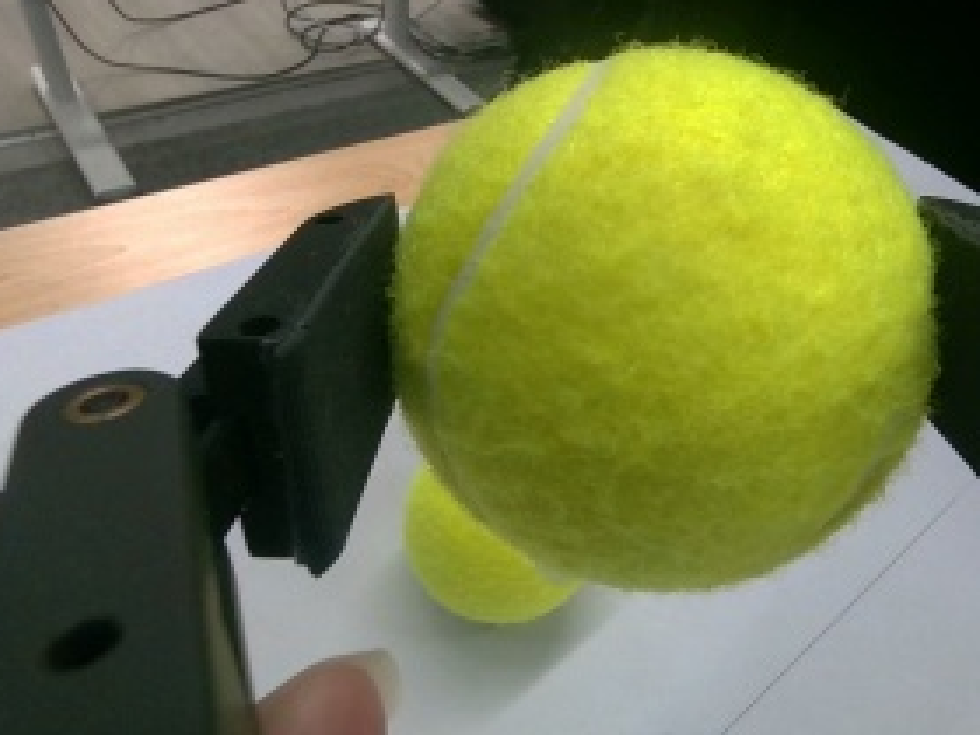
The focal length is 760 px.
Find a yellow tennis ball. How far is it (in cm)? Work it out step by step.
Pixel: (484, 582)
Edges: (406, 515), (536, 615)
Size in the image = sqrt((536 - 406)^2 + (615 - 515)^2) = 164 px
Physical size ≈ 5.2 cm
Distance from the camera = focal length * physical size / size in the image = 760 * 5.2 / 164 = 24.1 cm
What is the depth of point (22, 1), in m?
1.402
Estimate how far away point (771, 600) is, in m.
0.289
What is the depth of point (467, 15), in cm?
222.6
